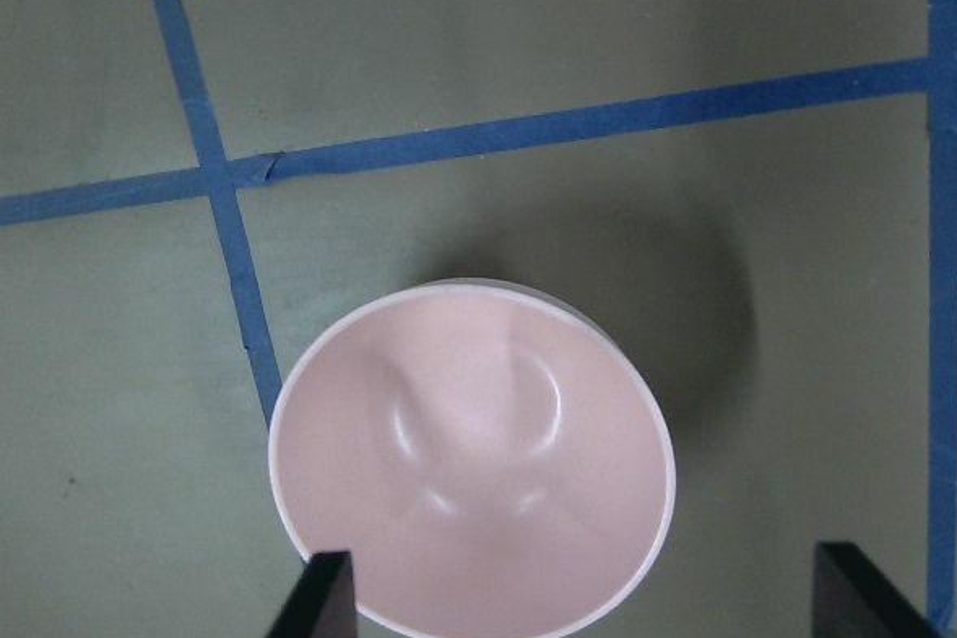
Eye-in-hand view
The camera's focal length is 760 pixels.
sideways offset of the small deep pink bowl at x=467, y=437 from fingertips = Left by 1.3 in.
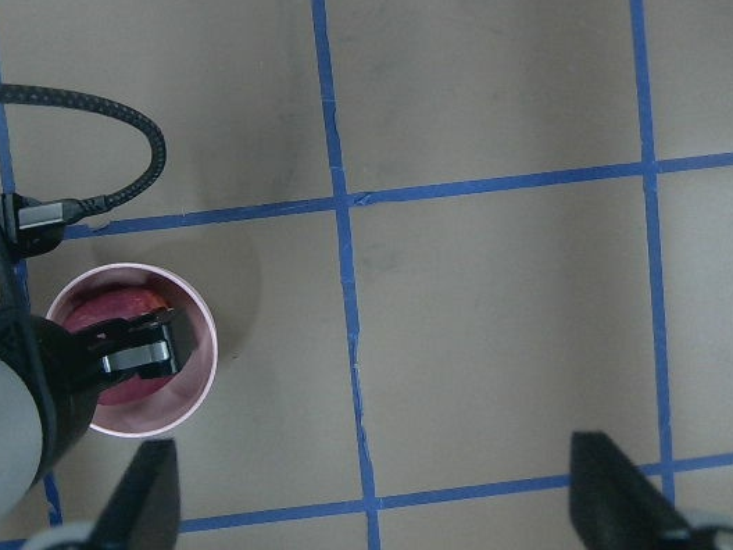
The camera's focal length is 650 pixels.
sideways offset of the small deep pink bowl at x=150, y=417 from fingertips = Left by 5.3 in.
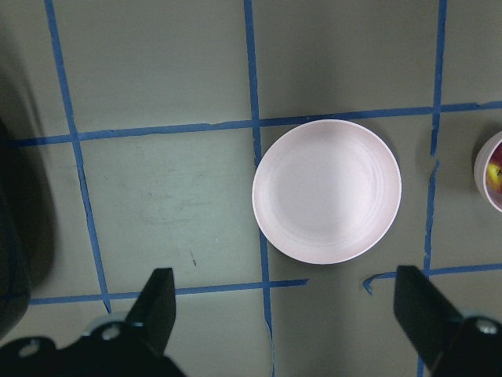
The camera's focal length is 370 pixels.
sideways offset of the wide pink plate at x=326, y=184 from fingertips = Right by 3.0 in.
